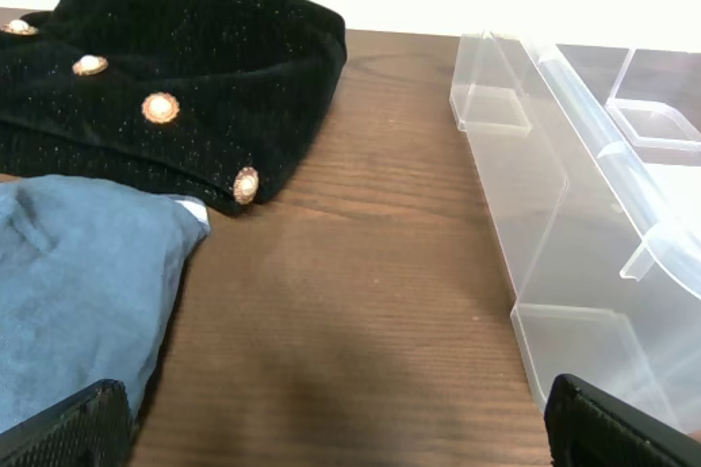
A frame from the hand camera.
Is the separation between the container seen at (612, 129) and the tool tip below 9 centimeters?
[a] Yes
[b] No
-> b
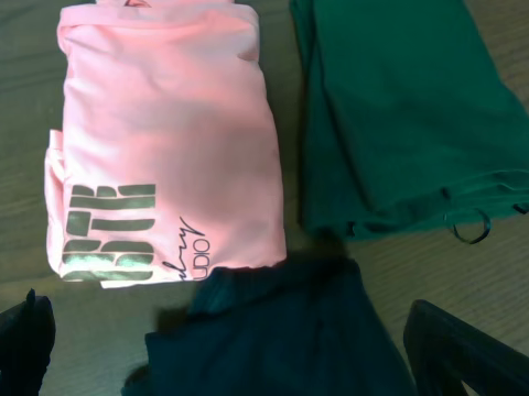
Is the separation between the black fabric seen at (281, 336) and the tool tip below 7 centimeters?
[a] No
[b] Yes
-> a
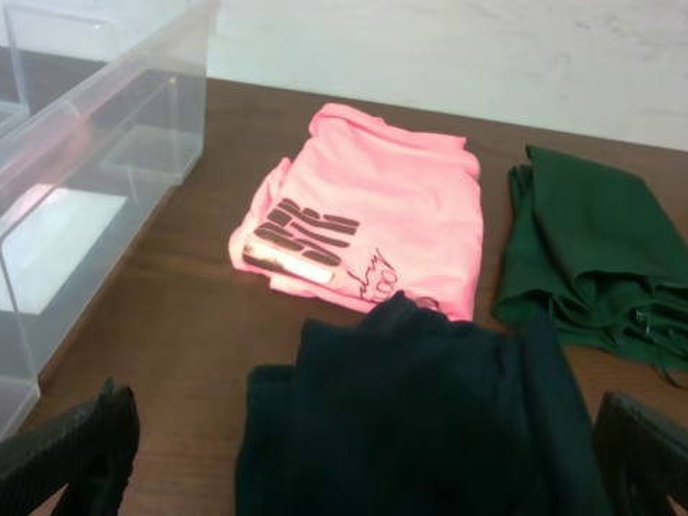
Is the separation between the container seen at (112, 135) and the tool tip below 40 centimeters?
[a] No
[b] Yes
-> b
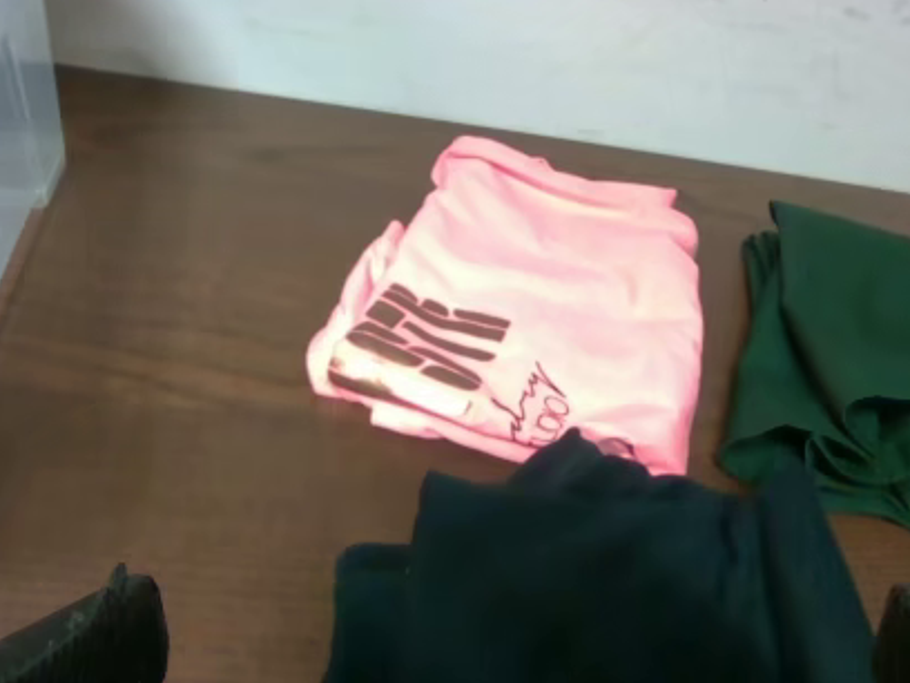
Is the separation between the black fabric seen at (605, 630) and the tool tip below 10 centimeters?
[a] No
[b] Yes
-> a
